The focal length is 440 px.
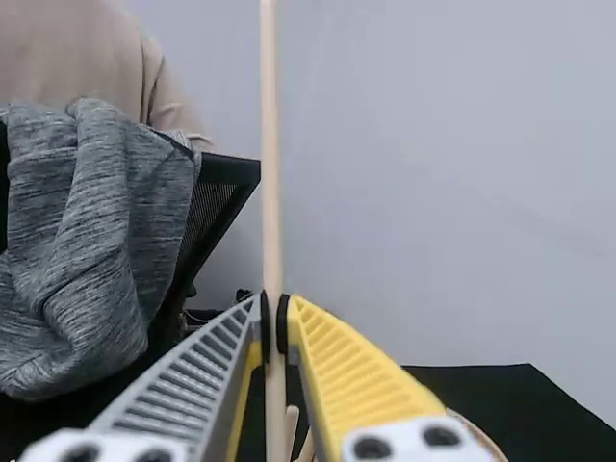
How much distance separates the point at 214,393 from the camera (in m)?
0.09

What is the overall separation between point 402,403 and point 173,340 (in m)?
0.42

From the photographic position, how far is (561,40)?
0.64 meters

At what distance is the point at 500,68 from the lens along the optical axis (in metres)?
0.70

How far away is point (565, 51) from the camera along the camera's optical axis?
2.098 ft

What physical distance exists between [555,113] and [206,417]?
721 millimetres

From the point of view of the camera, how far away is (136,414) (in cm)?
8.1

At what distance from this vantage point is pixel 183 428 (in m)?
0.08

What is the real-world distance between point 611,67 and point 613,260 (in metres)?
0.27

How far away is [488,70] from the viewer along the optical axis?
714 millimetres

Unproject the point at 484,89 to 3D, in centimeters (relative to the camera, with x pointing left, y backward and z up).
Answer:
(-30.5, -71.6, 22.2)

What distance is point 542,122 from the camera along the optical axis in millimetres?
660

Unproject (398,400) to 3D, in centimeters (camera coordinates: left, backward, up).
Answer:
(-1.9, -8.4, -3.4)
